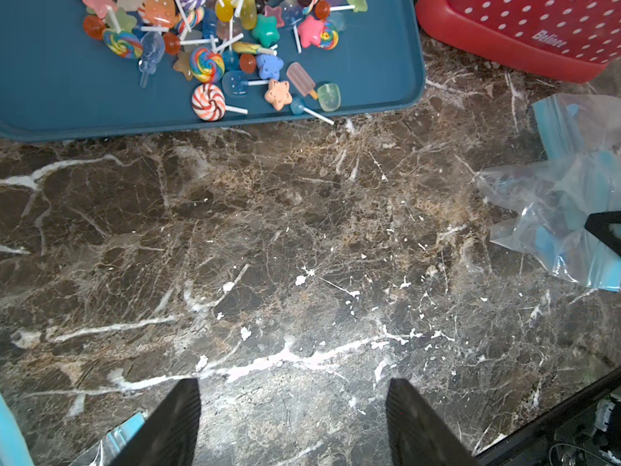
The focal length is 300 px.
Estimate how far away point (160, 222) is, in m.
0.235
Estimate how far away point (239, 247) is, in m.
0.253
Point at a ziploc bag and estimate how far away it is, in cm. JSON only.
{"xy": [585, 182], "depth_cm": 32.0}
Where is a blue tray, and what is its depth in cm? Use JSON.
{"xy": [43, 84], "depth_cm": 21.3}
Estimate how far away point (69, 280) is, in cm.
21.4
